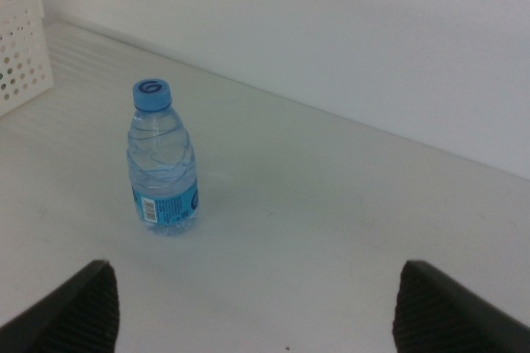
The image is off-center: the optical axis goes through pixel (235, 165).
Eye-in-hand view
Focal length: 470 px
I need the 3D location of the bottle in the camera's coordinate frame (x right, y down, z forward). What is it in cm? (-6.7, -1.2, 41.7)
